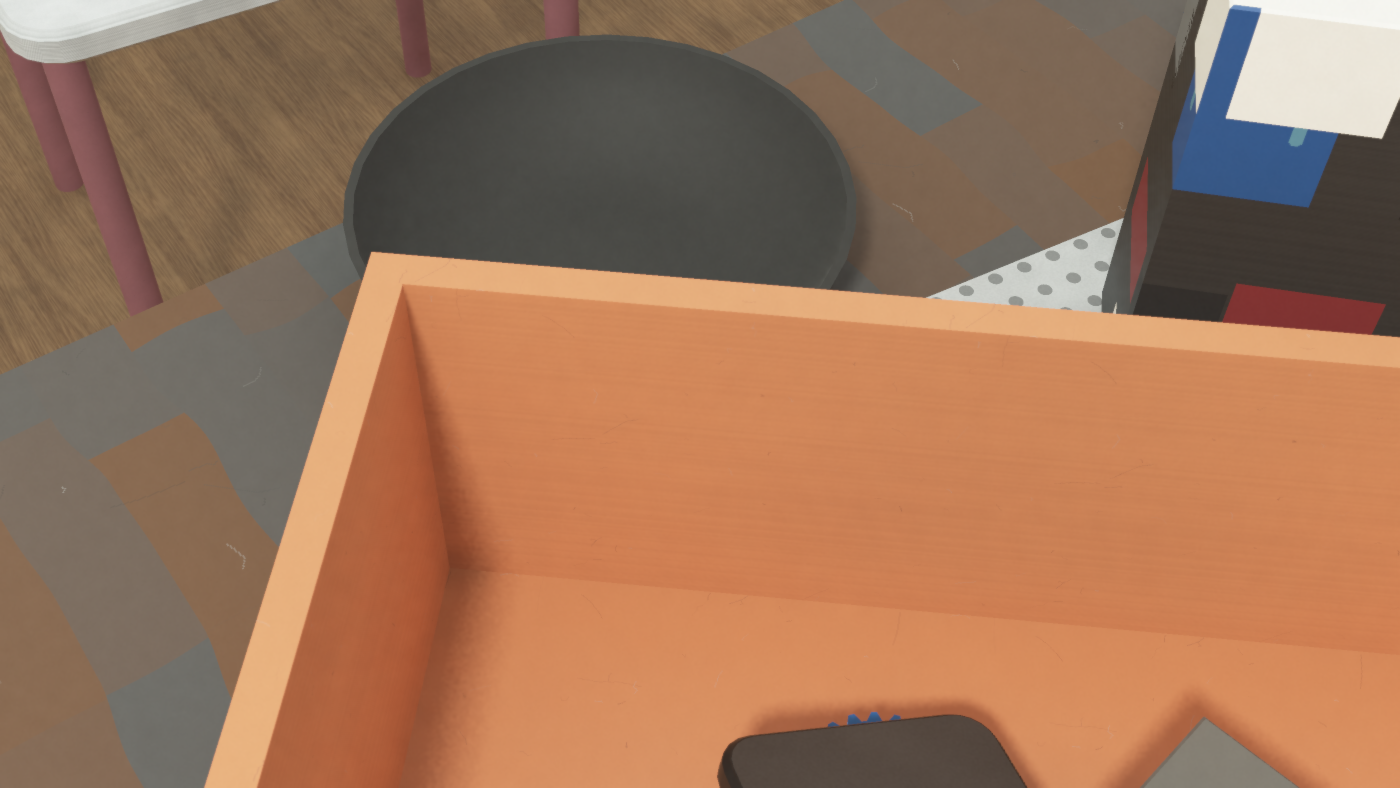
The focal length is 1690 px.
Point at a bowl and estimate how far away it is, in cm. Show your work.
Location: (607, 167)
Opposite edges: (358, 155), (847, 164)
Size in pixels = sqrt((847 - 358)^2 + (164 - 155)^2) = 489 px
True size: about 15.7 cm
Depth = focal length * true size / size in pixels = 1690 * 15.7 / 489 = 54.3 cm
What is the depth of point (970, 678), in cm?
46.4
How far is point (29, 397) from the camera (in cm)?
52.6
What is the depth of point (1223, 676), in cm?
46.6
